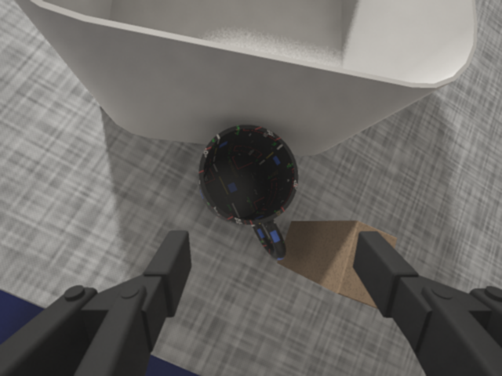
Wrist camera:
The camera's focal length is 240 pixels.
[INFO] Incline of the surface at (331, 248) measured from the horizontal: 90 deg
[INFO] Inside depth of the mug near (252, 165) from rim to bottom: 7.6 cm
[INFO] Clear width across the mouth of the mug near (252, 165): 7.3 cm
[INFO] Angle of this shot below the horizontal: 75 deg
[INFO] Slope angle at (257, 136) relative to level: 90 deg
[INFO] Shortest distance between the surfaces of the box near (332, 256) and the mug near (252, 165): 1.4 cm
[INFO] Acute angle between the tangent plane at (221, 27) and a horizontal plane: 0 deg
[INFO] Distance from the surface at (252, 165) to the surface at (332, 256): 13.3 cm
